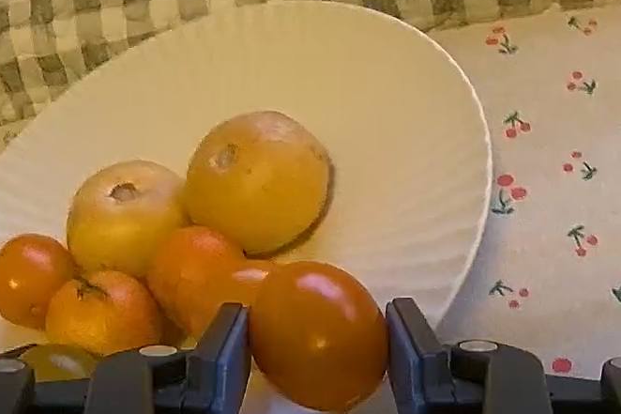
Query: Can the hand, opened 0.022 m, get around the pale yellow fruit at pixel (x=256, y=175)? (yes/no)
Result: No.
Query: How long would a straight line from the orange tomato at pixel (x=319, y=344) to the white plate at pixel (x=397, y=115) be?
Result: I'd say 12.8 cm.
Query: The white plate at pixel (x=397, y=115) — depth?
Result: Approximately 24.6 cm.
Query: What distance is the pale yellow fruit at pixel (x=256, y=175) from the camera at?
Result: I'd say 22.8 cm.
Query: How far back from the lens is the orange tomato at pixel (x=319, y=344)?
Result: Its depth is about 13.1 cm.
